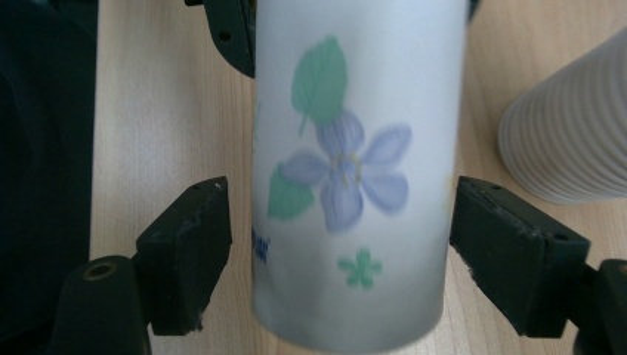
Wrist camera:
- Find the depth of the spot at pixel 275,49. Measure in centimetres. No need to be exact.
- 8 centimetres
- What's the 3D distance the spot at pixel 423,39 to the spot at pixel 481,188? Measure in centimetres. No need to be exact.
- 4 centimetres
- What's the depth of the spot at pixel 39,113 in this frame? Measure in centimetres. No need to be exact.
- 22 centimetres
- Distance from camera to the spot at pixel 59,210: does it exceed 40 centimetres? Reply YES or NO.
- NO
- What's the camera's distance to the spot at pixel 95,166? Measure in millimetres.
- 178 millimetres
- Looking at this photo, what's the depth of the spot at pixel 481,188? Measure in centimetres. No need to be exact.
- 9 centimetres
